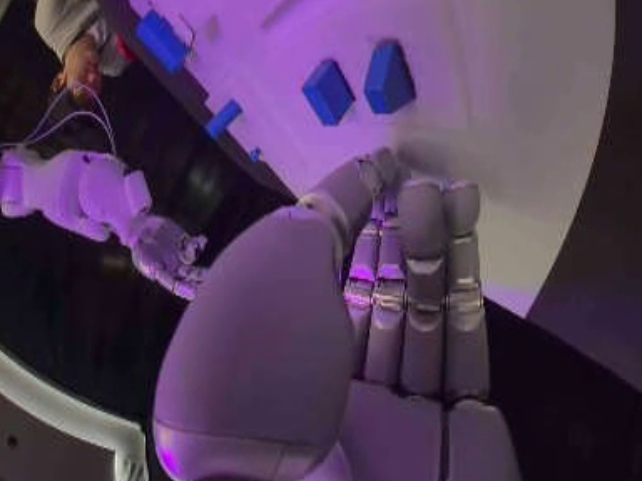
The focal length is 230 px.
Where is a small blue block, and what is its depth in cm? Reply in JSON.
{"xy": [326, 91], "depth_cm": 9.3}
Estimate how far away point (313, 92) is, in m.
0.093
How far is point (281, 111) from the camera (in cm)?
17.3
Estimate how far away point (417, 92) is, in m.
0.077
